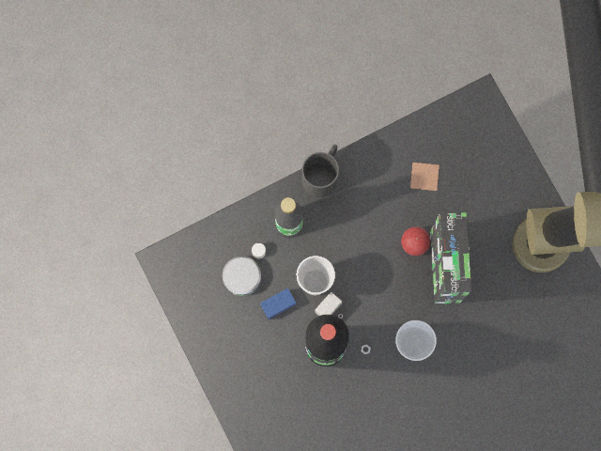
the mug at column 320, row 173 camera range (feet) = 9.8
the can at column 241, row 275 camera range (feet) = 9.6
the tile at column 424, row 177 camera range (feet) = 9.8
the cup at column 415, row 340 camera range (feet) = 9.6
